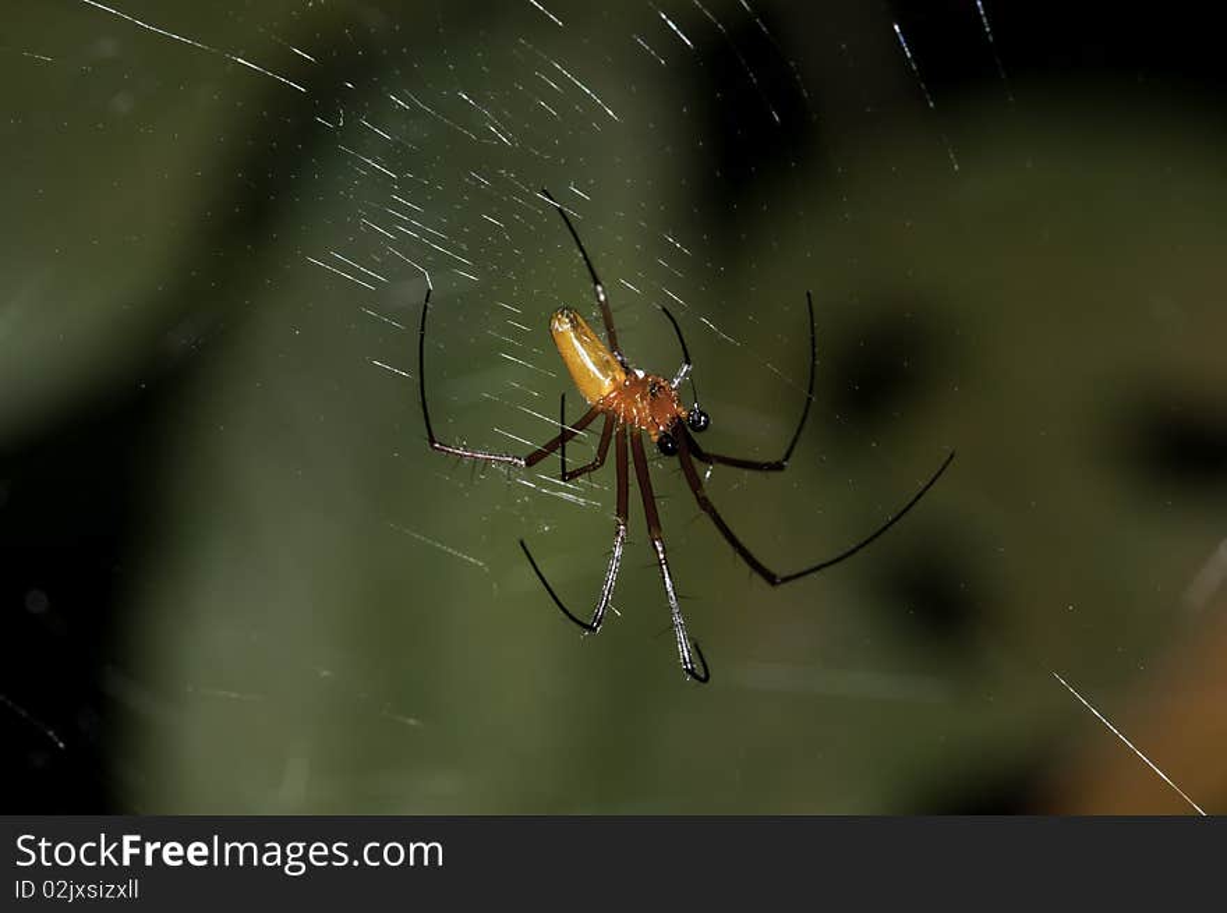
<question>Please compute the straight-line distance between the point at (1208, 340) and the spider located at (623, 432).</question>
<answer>2.0 cm</answer>
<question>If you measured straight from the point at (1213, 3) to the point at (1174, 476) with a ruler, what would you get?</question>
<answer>1.6 cm</answer>
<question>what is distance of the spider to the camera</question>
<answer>5.0 cm</answer>
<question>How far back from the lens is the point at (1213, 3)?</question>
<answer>4.8 cm</answer>
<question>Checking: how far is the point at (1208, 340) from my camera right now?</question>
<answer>4.7 cm</answer>
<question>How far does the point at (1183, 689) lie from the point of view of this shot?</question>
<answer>4.7 cm</answer>
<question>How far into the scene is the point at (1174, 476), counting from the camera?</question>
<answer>4.7 cm</answer>
